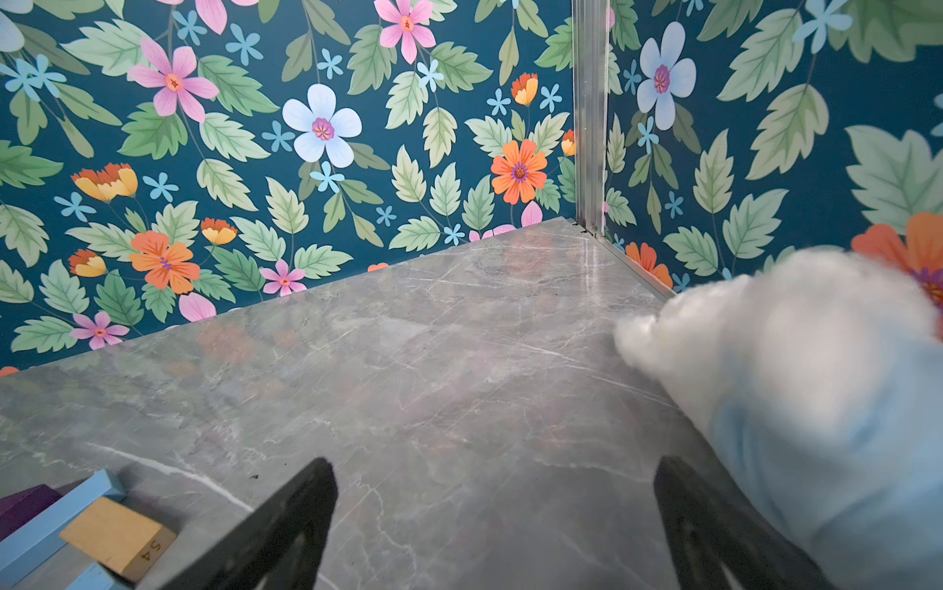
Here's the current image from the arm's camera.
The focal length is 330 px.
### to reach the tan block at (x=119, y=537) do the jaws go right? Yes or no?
no

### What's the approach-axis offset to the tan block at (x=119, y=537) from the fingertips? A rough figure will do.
about 6 cm

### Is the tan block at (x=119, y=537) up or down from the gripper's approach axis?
down

